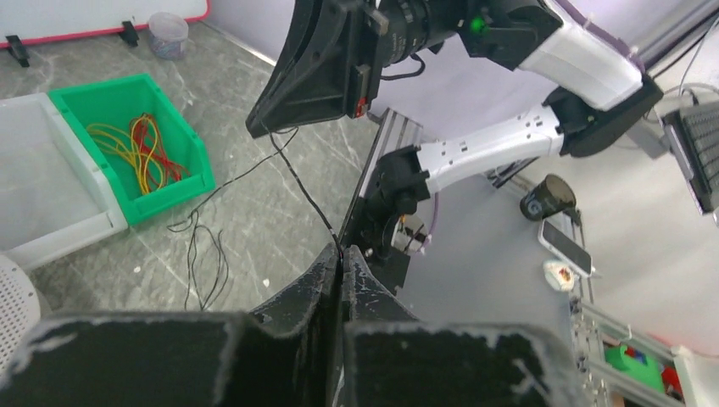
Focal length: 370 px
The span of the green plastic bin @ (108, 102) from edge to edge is twelve centimetres.
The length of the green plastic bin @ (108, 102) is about eighteen centimetres.
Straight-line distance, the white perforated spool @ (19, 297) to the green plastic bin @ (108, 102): twenty-eight centimetres.
